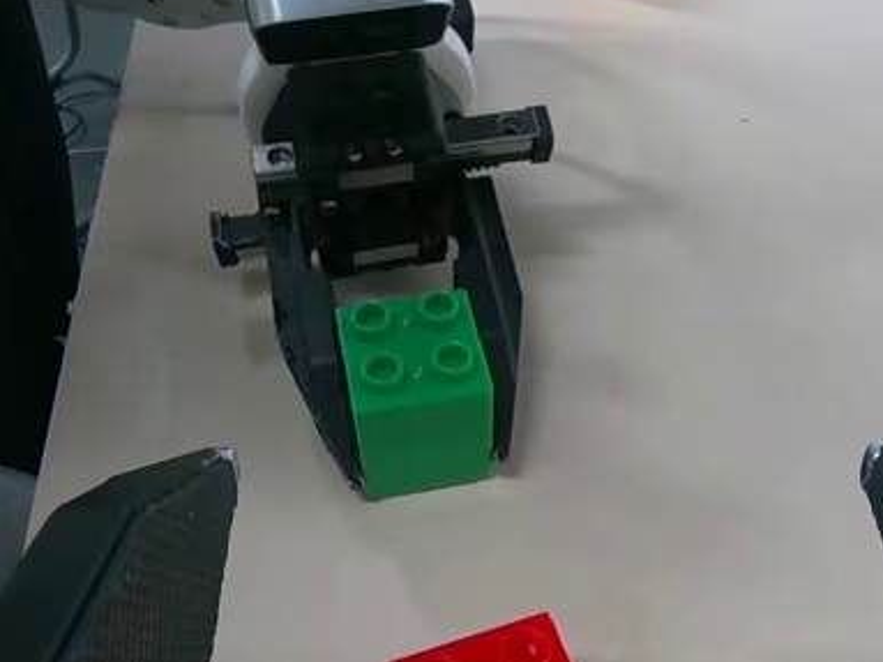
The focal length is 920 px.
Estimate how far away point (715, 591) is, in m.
0.201
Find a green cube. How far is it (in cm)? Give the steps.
Position in the image: (418, 372)
Opposite edges: (405, 298), (437, 487)
Apparent size = sqrt((437 - 405)^2 + (487 - 298)^2) = 192 px
Actual size: about 4.5 cm
Distance from the camera = focal length * actual size / apparent size = 920 * 4.5 / 192 = 21.6 cm
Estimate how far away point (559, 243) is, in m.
0.275
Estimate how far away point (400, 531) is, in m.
0.213
